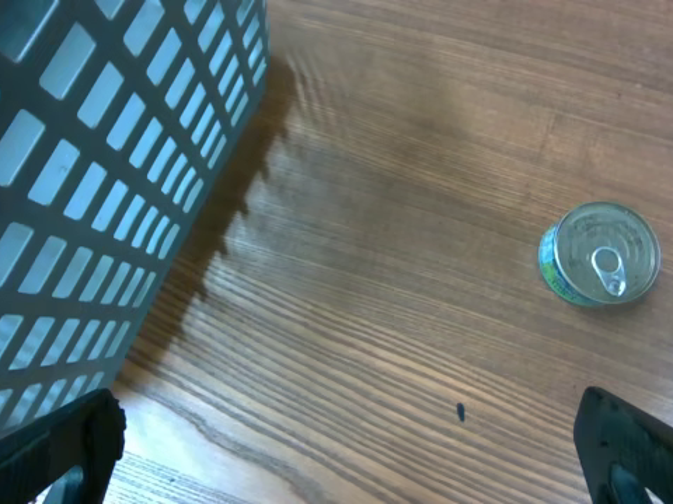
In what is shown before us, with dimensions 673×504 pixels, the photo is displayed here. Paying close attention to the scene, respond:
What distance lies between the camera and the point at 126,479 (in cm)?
33.3

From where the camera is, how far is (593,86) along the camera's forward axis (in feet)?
1.247

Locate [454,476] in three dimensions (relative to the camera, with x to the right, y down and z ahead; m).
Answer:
(0.085, 0.161, 0.321)

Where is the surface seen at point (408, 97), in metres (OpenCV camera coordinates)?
(0.062, -0.132, 0.387)

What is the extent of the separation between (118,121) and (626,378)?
0.368 metres

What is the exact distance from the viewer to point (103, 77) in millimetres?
180

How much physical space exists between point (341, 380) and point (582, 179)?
0.251 meters

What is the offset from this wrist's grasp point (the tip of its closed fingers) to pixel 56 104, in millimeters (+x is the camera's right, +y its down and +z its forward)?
(-102, -87, 69)

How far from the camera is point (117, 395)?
0.346 m

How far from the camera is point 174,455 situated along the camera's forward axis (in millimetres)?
335

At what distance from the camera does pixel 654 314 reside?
336 millimetres

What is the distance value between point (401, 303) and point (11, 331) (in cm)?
24.3

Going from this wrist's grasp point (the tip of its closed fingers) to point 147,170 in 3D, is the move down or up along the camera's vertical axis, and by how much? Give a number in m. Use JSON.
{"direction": "up", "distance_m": 0.077}

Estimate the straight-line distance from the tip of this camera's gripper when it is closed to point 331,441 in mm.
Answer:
258

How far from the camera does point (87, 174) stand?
0.196 metres

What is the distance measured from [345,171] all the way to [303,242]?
0.069 metres

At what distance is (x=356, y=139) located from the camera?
1.249 ft

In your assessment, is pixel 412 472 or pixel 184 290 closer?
pixel 412 472

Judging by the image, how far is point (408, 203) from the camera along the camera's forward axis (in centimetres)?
36.6

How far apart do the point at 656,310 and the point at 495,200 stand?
0.481 ft

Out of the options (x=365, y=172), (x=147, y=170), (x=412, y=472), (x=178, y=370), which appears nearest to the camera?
(x=147, y=170)

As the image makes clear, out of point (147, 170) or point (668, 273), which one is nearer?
point (147, 170)

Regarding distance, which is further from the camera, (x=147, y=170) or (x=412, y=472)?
(x=412, y=472)

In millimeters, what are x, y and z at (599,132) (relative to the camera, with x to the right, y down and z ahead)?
(219, -100, 371)

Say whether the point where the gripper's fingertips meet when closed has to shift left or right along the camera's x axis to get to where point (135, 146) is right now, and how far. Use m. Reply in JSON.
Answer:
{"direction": "left", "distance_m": 0.099}

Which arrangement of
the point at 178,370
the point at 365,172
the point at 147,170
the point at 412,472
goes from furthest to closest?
the point at 365,172 → the point at 178,370 → the point at 412,472 → the point at 147,170

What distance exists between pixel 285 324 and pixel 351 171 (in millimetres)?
134
